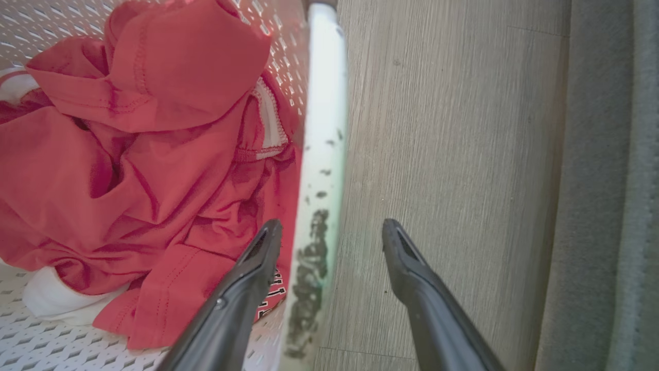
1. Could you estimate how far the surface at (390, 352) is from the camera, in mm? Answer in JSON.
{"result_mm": 224}
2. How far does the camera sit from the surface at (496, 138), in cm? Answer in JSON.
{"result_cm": 26.5}
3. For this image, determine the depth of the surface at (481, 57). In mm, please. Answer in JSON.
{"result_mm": 254}
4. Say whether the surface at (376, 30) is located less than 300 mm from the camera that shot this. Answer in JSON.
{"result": true}
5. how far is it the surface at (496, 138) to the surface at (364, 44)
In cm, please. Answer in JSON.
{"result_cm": 16.9}
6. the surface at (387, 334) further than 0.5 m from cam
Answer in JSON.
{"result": false}
